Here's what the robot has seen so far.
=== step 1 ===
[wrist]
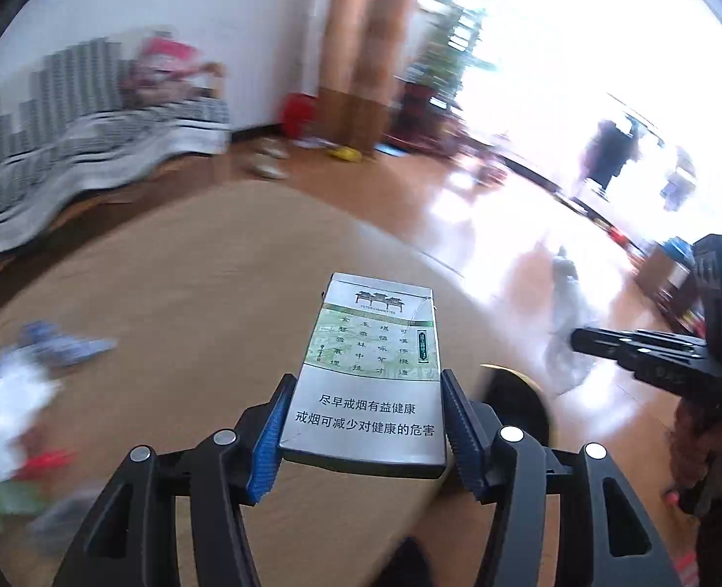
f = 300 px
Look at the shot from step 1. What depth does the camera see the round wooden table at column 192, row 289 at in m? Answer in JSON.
{"estimate_m": 0.30}

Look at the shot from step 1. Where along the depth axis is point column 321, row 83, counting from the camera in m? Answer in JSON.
{"estimate_m": 1.77}

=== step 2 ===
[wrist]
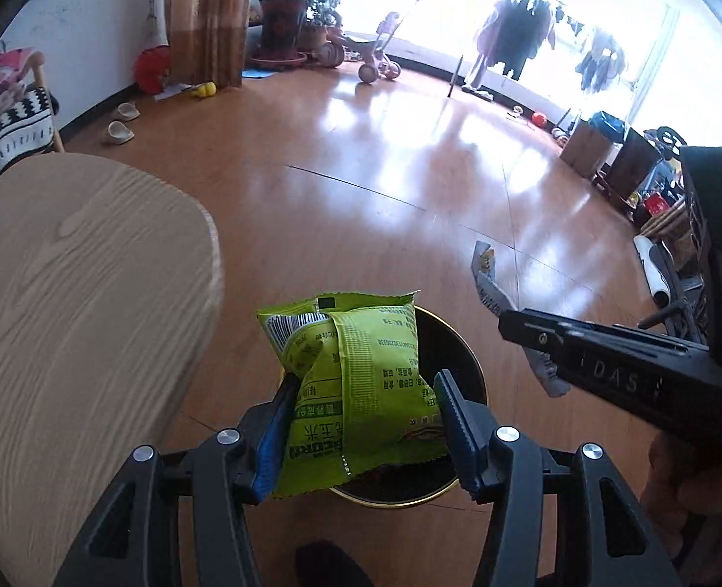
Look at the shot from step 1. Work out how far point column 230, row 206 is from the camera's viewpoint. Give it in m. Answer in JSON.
{"estimate_m": 0.43}

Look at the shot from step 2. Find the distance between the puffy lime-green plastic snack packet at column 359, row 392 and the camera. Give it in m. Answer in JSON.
{"estimate_m": 0.09}

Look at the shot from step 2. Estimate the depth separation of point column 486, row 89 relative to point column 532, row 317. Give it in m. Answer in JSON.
{"estimate_m": 2.09}

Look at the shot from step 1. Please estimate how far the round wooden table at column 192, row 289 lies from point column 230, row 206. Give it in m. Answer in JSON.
{"estimate_m": 0.18}

